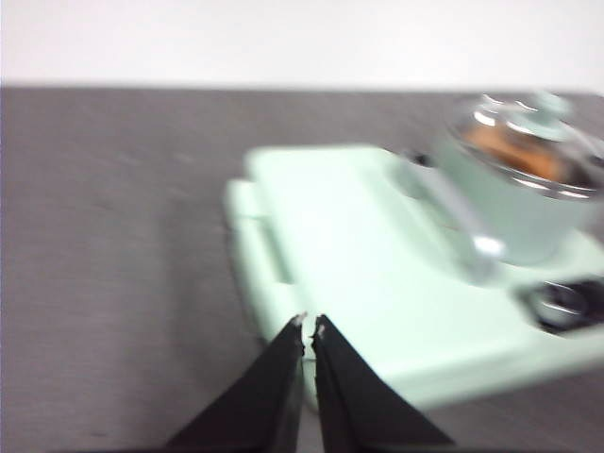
(1) Is the small steamer at (514, 203) more than 910 mm from where the picture was taken? Format: JSON
Solution: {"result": false}
(2) Range to point (576, 21) (millimeters)? No need to be exact. Format: JSON
Solution: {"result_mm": 830}
(3) 580 mm: is the orange-brown potato at (514, 151) farther than that from the camera? Format: JSON
Solution: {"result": false}
